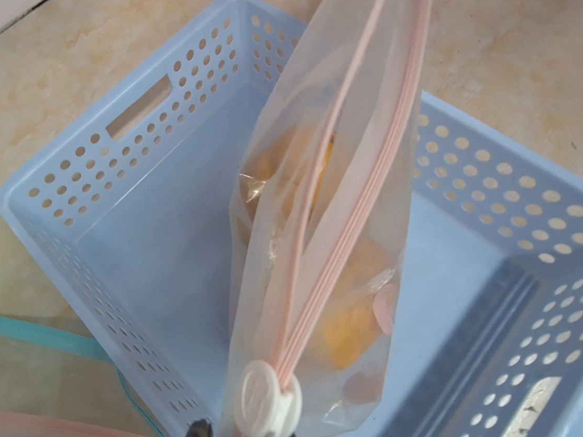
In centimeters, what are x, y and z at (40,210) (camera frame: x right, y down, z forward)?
(-19.3, -0.7, 24.2)

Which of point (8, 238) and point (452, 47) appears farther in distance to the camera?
point (452, 47)

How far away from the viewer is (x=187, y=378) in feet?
0.810

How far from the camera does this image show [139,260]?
0.930 feet

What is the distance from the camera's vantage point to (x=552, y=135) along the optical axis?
1.171 ft

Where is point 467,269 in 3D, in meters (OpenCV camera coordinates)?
(0.133, 0.038, 0.296)

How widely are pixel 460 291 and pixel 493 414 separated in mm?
87

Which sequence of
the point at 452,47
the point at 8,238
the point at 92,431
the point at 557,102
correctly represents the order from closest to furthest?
the point at 92,431, the point at 8,238, the point at 557,102, the point at 452,47

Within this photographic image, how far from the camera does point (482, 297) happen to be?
11.32 inches

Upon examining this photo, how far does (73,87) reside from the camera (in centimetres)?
36.9

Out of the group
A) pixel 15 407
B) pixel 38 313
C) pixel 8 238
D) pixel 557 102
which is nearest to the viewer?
pixel 15 407

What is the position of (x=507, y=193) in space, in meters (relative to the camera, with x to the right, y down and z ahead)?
(0.141, -0.014, 0.263)

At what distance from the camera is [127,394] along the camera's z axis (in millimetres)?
240

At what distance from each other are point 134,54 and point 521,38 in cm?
40.9

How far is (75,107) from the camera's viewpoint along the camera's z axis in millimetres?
357

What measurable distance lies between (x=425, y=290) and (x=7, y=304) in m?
0.347

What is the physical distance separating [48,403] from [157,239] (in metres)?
0.145

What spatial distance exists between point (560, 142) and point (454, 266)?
0.503 feet

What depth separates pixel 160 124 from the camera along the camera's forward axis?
12.01 inches

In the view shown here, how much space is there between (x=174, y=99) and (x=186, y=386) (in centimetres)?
22.3

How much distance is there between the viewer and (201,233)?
11.69 inches

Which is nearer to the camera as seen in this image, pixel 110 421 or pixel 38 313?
pixel 110 421

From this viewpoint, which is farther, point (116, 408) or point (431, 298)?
point (431, 298)
